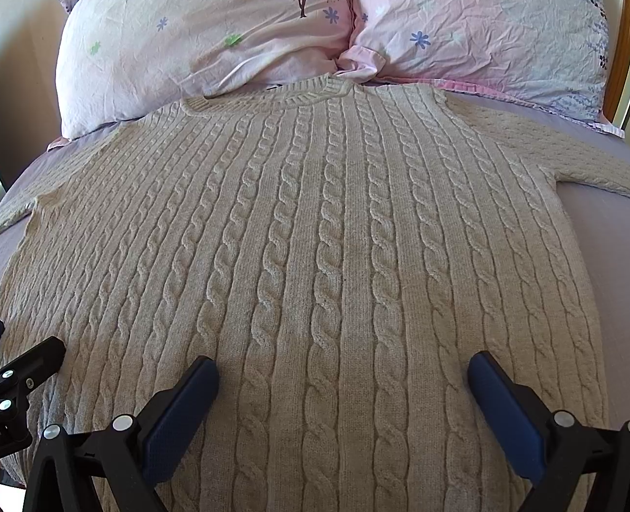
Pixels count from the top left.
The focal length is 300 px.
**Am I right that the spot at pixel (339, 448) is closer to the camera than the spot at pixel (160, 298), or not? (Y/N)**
Y

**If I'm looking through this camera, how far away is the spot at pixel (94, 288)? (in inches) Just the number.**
5.6

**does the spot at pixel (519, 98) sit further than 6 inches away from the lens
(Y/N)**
Y

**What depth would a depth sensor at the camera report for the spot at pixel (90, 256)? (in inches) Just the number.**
6.3

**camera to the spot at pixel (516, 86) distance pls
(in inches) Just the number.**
11.8

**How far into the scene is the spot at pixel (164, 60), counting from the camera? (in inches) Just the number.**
11.9

